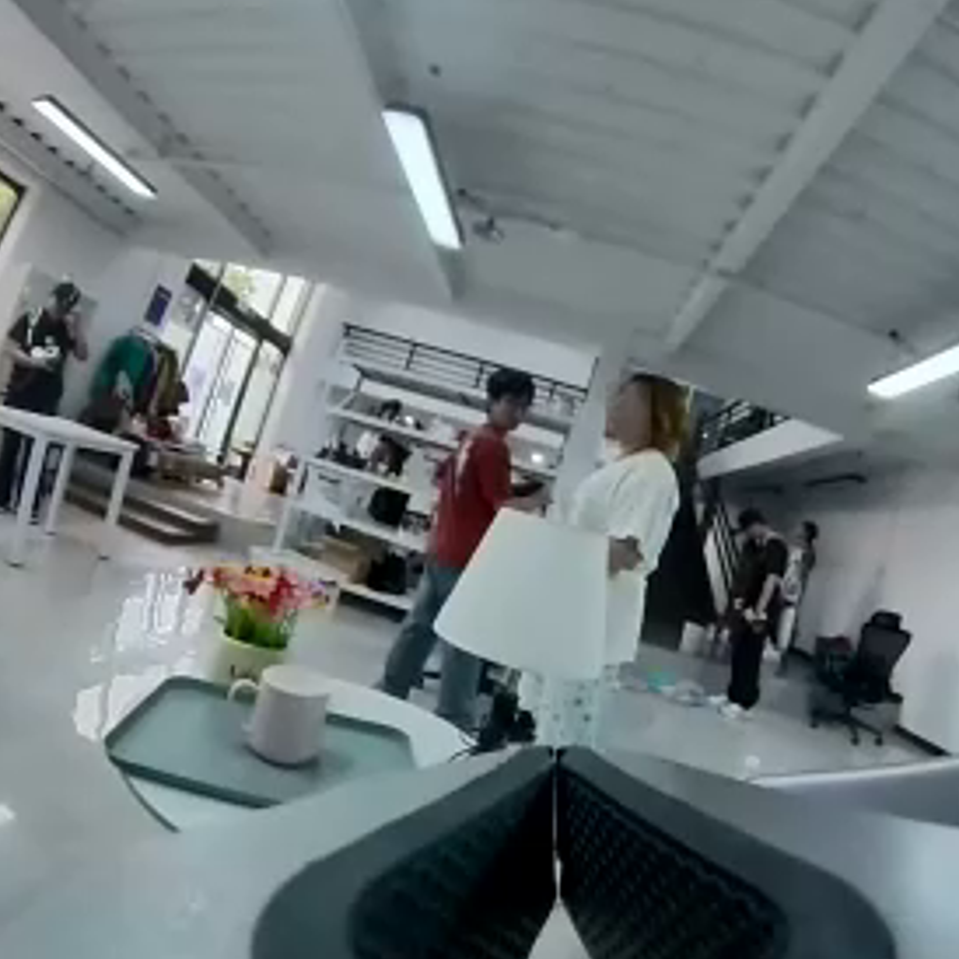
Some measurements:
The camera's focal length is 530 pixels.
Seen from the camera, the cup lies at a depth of 51.6 centimetres.
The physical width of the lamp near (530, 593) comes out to 16.7 centimetres.
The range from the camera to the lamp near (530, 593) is 59.0 centimetres.
